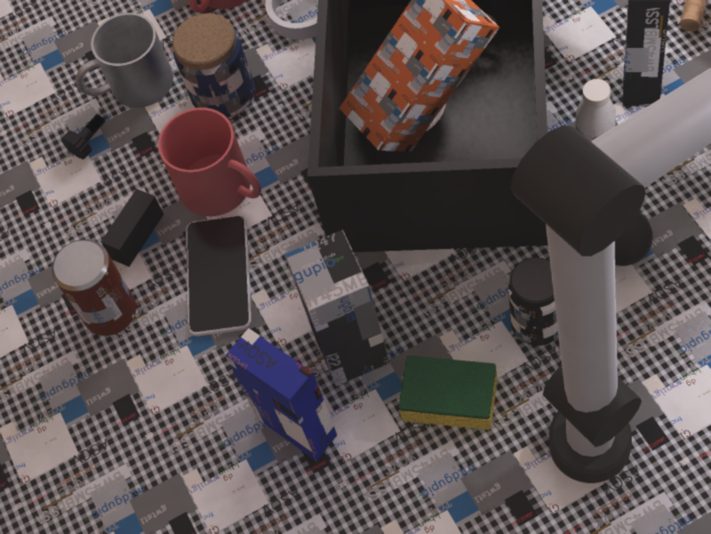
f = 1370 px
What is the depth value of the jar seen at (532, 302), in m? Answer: 1.45
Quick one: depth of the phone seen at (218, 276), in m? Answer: 1.63
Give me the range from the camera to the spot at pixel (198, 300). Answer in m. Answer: 1.62
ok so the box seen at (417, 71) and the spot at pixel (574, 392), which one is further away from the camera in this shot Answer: box seen at (417, 71)
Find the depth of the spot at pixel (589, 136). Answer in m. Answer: 1.56
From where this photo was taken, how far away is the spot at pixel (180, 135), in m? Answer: 1.66
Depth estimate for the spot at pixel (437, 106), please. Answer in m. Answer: 1.61
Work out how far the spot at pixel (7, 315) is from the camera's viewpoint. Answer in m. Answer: 1.65
